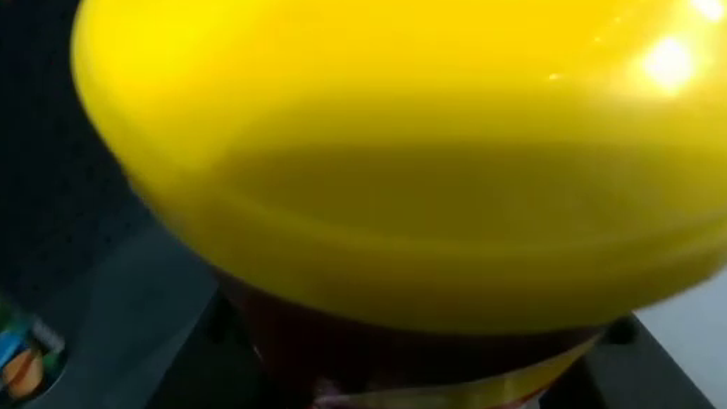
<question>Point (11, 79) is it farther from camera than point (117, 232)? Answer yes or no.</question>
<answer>No</answer>
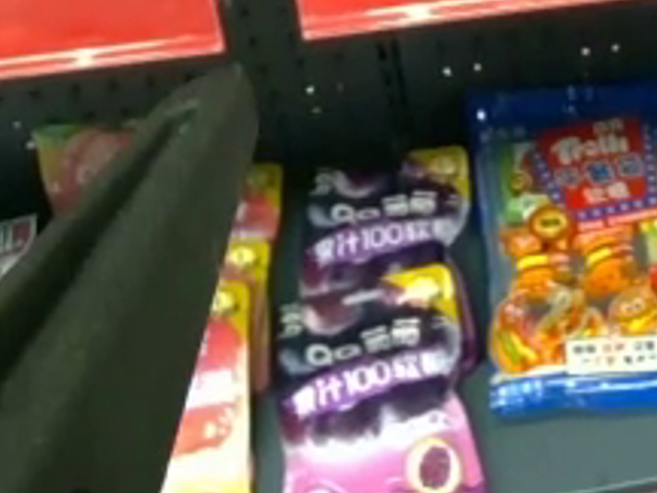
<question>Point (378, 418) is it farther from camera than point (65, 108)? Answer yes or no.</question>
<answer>No</answer>
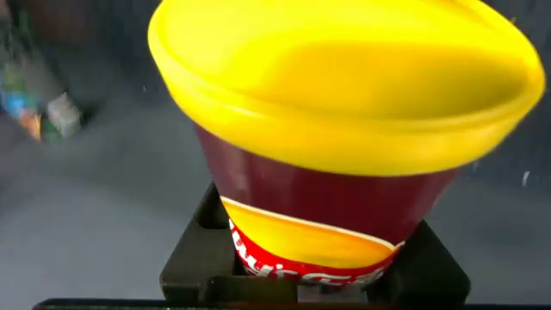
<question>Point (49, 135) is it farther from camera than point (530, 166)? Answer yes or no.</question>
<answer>Yes</answer>
